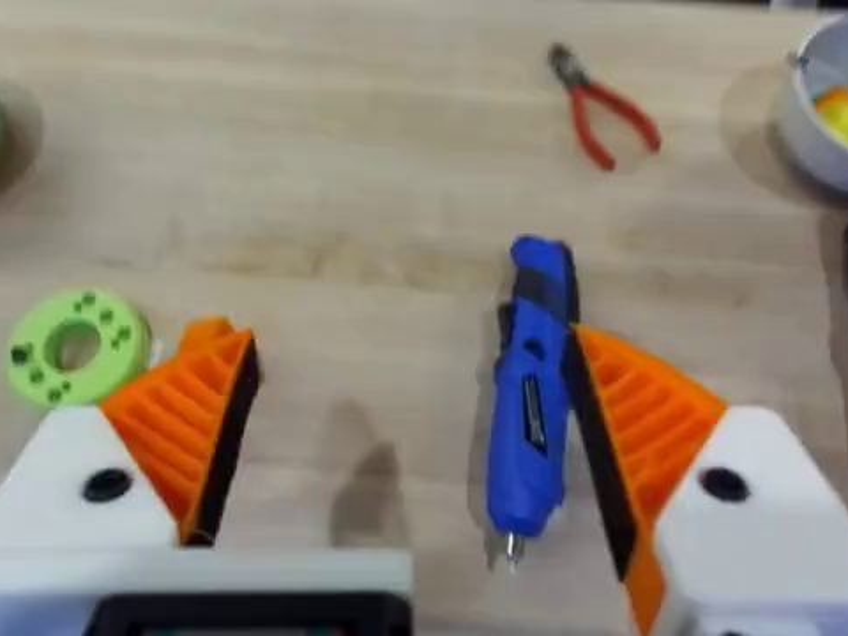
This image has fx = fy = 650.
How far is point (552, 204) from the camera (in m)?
0.508
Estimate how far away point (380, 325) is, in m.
0.463
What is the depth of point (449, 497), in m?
0.418
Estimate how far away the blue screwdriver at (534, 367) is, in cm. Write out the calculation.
Real span ≈ 21.3 cm
Edge pixels: (521, 559), (544, 239)
Span in the image = sqrt((544 - 521)^2 + (559 - 239)^2) = 321 px
Distance = focal length * real span / span in the image = 650 * 21.3 / 321 = 43.1 cm
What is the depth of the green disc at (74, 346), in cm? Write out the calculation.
Real span ≈ 8.8 cm
Edge pixels: (10, 350), (147, 342)
Span in the image = sqrt((147 - 10)^2 + (350 - 342)^2) = 137 px
Distance = focal length * real span / span in the image = 650 * 8.8 / 137 = 41.8 cm
